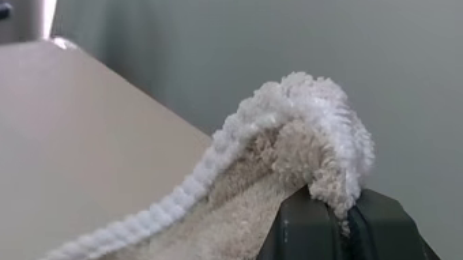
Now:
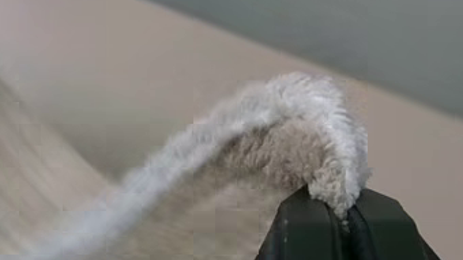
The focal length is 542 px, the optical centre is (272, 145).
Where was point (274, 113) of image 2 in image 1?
moved
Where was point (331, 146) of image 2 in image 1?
moved
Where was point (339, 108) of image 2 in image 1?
moved
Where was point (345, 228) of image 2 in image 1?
on the gripper
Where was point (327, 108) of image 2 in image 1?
moved
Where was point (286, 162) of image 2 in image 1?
moved
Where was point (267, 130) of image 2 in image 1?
moved
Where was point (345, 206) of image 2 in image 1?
on the gripper
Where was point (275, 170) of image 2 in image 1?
moved
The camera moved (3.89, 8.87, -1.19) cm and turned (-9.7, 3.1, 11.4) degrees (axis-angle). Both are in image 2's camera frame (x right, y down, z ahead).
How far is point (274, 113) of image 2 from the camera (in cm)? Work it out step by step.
In image 1: it moved, so can't triangulate
Depth by eye ≈ 9.7 cm
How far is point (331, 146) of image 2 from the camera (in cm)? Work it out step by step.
In image 1: it moved, so can't triangulate
Depth by eye ≈ 9.1 cm
